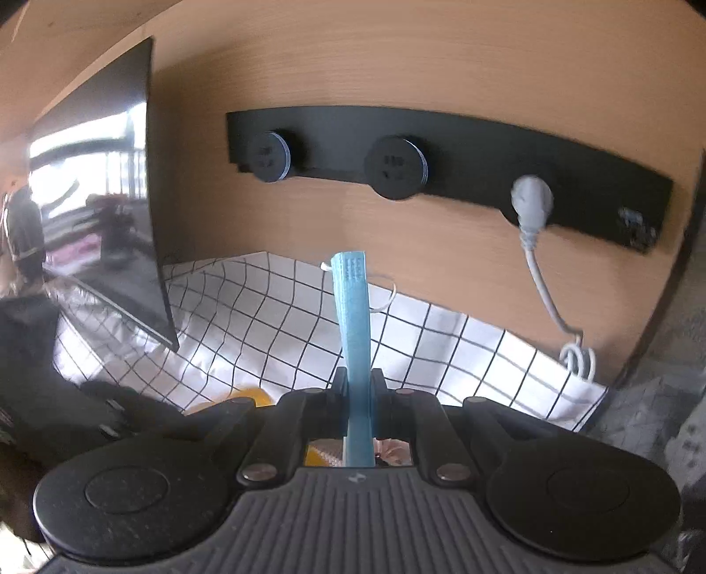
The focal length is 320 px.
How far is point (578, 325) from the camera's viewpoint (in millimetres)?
300

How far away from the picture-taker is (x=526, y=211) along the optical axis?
0.701ft

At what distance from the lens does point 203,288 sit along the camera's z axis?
499 mm

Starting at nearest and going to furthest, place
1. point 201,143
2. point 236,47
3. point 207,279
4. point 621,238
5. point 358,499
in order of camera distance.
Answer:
point 358,499
point 621,238
point 236,47
point 201,143
point 207,279

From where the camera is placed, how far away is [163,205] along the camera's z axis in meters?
0.466

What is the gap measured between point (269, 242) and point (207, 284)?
0.503 ft

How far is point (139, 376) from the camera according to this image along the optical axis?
45.1cm

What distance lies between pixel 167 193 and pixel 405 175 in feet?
1.327

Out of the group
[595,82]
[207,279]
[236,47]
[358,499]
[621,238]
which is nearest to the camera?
[358,499]

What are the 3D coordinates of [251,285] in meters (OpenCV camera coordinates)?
(-0.158, -0.041, 0.466)

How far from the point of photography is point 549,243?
276 millimetres

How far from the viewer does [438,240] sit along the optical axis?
326mm

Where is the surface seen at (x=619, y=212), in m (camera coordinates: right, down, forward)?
(0.224, -0.088, 0.216)

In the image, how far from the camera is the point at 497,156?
241mm

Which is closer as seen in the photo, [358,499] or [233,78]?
[358,499]

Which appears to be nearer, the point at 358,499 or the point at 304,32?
the point at 358,499

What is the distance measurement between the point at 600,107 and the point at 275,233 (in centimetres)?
38.8

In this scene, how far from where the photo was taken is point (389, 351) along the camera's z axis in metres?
0.406

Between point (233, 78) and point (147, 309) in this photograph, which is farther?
point (147, 309)

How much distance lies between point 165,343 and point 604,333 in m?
0.564

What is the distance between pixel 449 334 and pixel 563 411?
0.161 metres

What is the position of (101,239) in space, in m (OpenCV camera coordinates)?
(-0.398, -0.115, 0.390)

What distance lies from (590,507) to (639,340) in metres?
0.349
